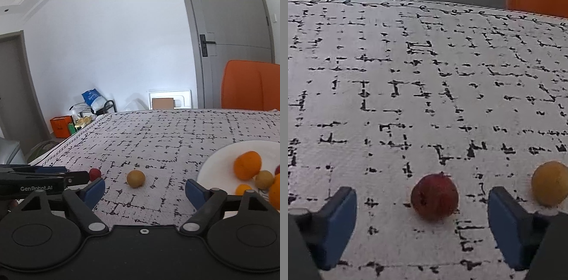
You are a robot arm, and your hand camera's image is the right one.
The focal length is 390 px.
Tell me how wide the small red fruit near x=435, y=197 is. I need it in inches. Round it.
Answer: My estimate is 1 inch.
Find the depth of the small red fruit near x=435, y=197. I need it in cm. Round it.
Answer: I'd estimate 19 centimeters.
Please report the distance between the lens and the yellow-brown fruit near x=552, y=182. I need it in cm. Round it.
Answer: The depth is 21 centimeters.
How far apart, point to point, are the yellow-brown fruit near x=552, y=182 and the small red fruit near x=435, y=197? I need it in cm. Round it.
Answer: The distance is about 7 centimeters.
